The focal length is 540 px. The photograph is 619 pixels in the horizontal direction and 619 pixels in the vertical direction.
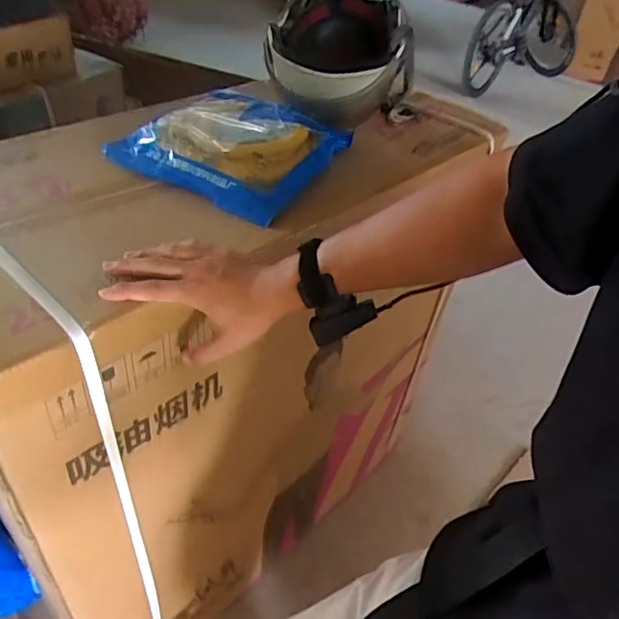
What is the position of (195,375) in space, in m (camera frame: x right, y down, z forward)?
(-0.141, 0.082, 0.673)

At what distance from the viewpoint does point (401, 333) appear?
1149 millimetres

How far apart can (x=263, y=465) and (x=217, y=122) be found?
0.609m

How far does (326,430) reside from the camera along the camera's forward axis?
1.136m

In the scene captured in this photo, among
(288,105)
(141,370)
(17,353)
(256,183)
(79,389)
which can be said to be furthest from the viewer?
(288,105)

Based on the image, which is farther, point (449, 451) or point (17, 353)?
point (449, 451)

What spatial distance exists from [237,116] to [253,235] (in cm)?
26.3

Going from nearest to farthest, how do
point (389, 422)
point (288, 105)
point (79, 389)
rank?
point (79, 389), point (288, 105), point (389, 422)

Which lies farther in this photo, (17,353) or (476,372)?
(476,372)

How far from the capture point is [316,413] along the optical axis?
3.450 ft

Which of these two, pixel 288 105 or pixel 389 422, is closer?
pixel 288 105

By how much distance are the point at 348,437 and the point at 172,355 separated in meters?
0.731

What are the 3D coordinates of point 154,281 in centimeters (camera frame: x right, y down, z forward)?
(-15.7, -2.8, 55.1)

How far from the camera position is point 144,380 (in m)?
0.607

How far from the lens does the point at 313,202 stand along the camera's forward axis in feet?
2.332

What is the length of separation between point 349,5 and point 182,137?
457mm

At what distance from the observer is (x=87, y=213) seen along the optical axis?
26.97 inches

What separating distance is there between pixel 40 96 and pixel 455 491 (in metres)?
1.652

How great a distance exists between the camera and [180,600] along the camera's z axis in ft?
3.537

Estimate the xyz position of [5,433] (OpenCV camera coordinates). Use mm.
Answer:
(-283, 116, 506)

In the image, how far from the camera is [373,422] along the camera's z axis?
4.406 ft

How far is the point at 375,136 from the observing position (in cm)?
95.1

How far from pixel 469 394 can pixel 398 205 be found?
137.4cm
